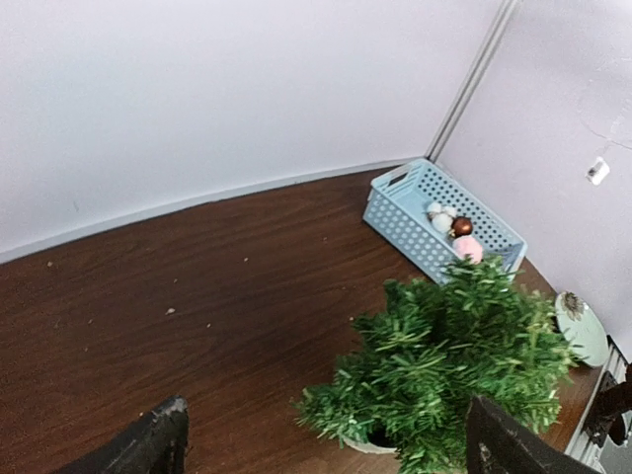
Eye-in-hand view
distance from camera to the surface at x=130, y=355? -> 13.5 in
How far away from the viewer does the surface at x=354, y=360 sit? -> 9.2 in
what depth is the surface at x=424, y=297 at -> 8.6 in
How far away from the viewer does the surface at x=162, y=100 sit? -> 15.4 in
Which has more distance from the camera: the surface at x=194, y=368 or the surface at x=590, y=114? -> the surface at x=590, y=114
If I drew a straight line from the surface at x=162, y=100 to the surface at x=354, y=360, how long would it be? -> 16.1 in
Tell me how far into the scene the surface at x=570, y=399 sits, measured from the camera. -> 18.4 in
